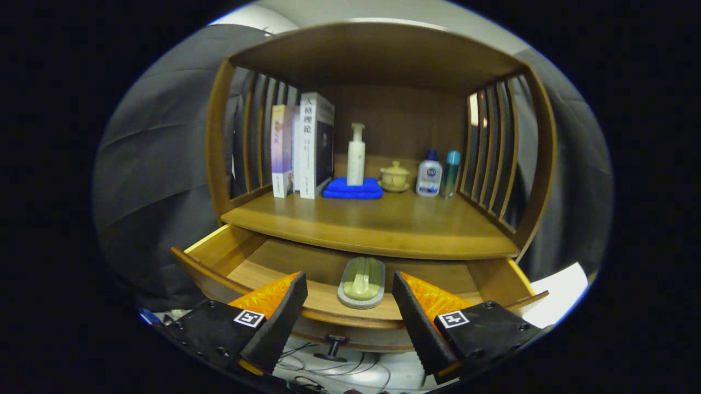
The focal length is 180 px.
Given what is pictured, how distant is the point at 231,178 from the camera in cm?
72.3

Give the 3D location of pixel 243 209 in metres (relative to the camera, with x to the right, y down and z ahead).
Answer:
(-0.222, 0.011, 0.311)

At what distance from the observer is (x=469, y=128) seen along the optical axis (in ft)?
1.294

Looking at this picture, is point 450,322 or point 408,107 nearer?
point 450,322

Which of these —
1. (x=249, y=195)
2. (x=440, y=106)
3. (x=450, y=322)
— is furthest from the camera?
(x=440, y=106)

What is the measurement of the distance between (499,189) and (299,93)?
62.8 cm

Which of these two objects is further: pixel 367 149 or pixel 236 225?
pixel 367 149

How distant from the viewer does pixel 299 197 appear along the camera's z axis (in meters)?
0.393

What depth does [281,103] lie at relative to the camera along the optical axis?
37.8cm

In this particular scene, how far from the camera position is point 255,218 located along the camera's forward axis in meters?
0.280

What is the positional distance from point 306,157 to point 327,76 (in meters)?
0.294

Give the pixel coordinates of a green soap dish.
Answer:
(361, 283)

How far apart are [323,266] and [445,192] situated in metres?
0.363

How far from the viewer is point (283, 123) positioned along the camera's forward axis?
32.1 cm

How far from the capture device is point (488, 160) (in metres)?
0.315

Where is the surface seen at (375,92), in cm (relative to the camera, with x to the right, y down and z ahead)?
(6.5, -38.8, 43.7)

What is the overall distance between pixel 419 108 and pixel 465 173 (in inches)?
10.23

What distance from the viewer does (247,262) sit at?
0.305 m
